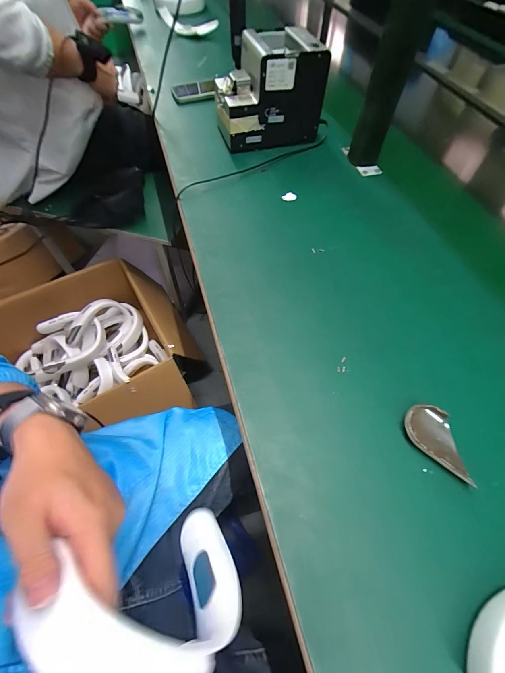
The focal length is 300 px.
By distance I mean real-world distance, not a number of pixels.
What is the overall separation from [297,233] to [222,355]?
24.8 centimetres

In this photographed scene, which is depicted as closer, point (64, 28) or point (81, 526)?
point (81, 526)

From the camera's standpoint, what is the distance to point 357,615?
25.2 centimetres

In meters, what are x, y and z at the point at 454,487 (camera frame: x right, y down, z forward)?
(0.199, 0.149, 0.293)

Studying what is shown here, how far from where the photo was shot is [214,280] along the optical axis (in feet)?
1.36

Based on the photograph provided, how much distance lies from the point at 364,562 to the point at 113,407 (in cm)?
73.6

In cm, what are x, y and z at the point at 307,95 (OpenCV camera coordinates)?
(10.3, -44.7, 55.3)

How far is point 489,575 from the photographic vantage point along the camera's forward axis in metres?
0.26

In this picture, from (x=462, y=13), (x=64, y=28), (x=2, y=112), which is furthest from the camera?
(x=462, y=13)

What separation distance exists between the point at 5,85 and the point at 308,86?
0.62 m

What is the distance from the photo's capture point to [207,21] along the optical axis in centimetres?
93.4

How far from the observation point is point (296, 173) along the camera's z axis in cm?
55.0

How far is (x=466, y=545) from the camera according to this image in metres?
0.27

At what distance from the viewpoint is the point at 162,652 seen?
18.5 centimetres

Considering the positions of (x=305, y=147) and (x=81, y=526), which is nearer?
(x=81, y=526)

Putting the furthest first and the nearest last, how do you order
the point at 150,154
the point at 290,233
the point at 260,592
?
1. the point at 150,154
2. the point at 260,592
3. the point at 290,233

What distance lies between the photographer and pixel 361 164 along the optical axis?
1.909ft

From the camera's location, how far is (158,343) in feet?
3.82

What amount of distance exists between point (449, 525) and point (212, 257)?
1.347ft

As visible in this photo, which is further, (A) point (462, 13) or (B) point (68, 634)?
(A) point (462, 13)

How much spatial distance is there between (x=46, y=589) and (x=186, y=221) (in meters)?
0.46

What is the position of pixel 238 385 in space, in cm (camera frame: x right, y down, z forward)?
(-1.6, 5.7, 34.9)

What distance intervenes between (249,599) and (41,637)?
879 mm
